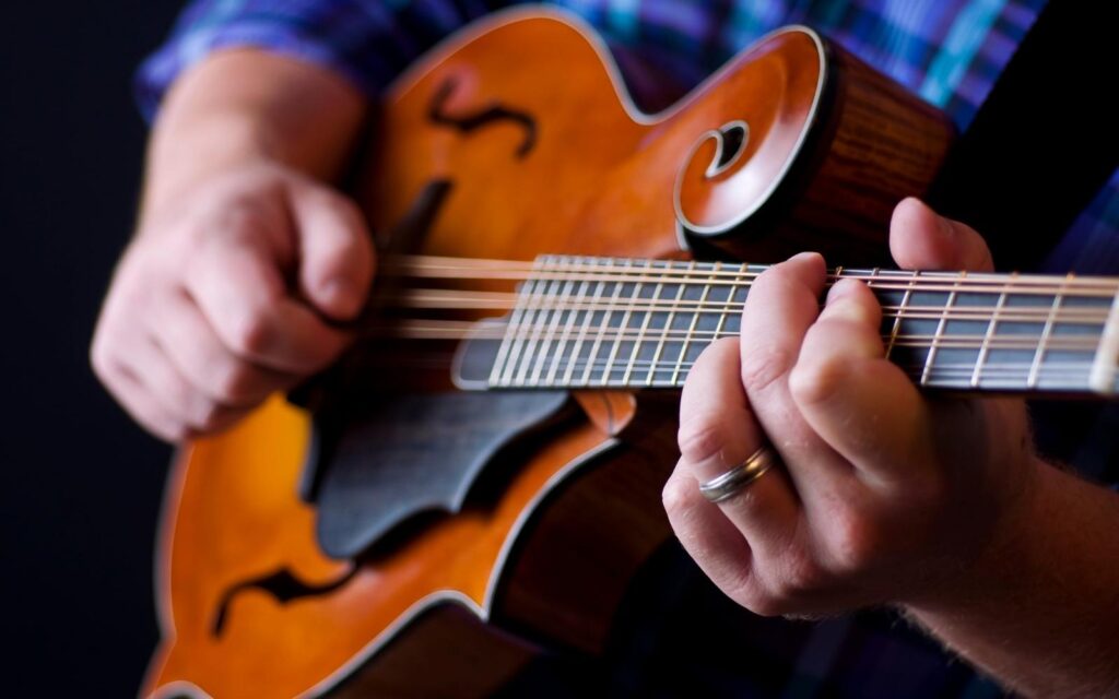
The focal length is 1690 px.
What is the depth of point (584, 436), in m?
0.539
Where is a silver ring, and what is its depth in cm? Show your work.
Pixel: (739, 475)
Endpoints: (704, 497), (776, 453)
Size in the image = √((776 - 704)² + (497 - 453)²) = 84 px
True size ≈ 2.2 cm
Distance from the camera = focal length × true size / size in the image = 1690 × 2.2 / 84 = 44.3 cm
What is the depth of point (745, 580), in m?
0.464
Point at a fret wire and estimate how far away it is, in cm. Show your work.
Pixel: (564, 339)
Endpoints: (549, 384), (586, 281)
Size in the image = √((586 - 549)² + (384 - 281)²) = 109 px
True size ≈ 3.4 cm
Distance from the camera = focal length × true size / size in the image = 1690 × 3.4 / 109 = 52.7 cm
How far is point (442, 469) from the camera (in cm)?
60.4
